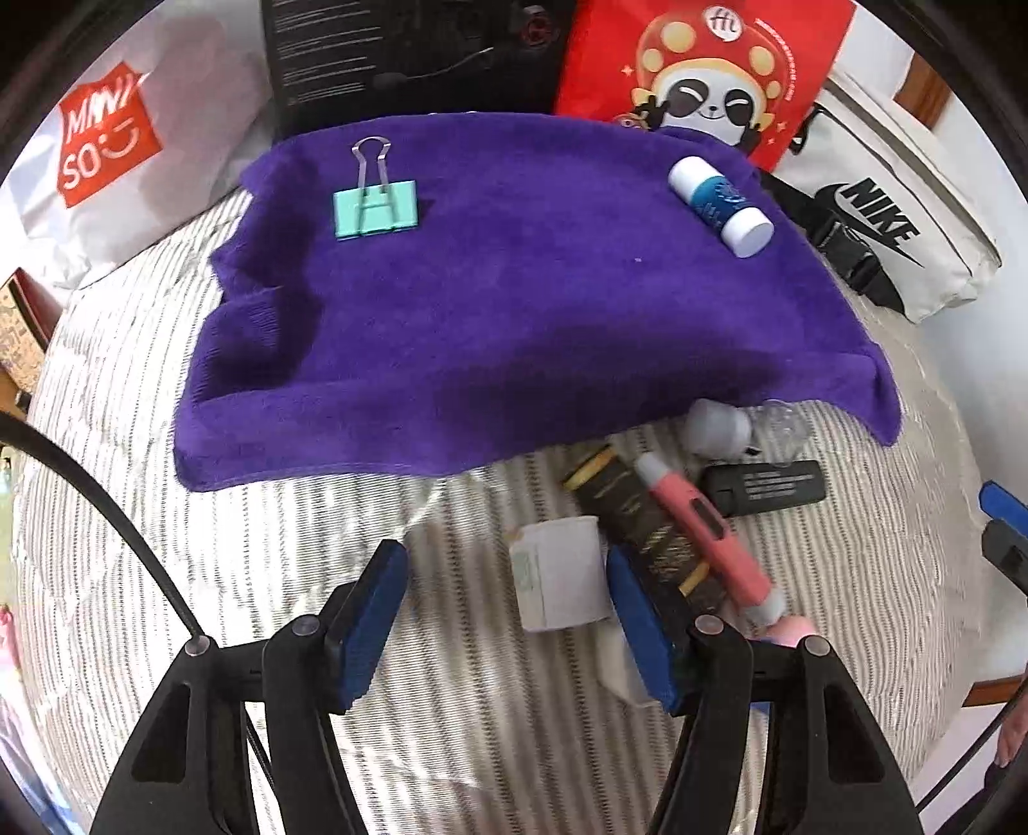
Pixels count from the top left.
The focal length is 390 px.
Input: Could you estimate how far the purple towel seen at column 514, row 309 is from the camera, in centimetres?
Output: 16.2
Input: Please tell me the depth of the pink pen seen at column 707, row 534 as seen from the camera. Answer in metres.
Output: 0.125
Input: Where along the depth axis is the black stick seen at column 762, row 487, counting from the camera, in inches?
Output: 5.4
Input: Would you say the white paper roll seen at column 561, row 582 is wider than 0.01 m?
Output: yes
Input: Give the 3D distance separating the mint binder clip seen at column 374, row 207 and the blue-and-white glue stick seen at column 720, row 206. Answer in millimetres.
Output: 204
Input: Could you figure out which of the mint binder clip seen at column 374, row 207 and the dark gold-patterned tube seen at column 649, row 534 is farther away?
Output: mint binder clip
